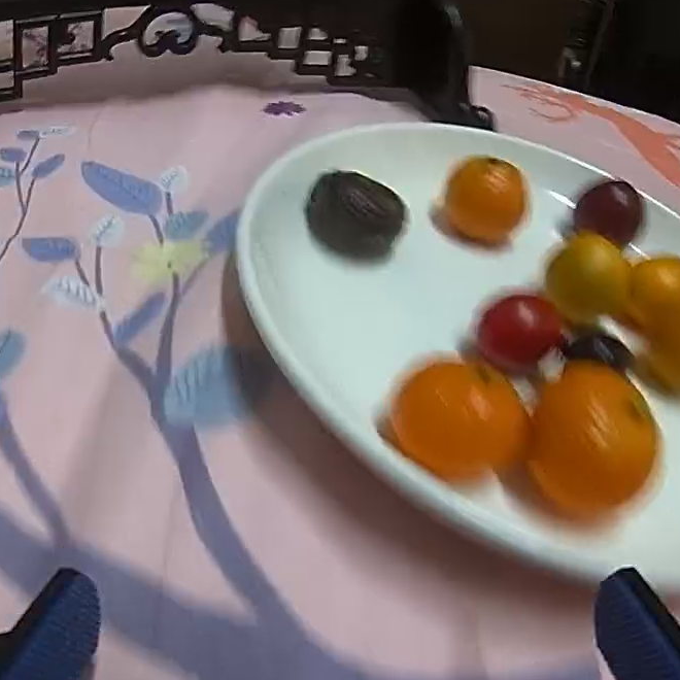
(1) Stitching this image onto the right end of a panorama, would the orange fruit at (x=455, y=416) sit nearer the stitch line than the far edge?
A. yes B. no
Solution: B
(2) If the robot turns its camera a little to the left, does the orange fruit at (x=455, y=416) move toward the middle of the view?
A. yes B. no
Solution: B
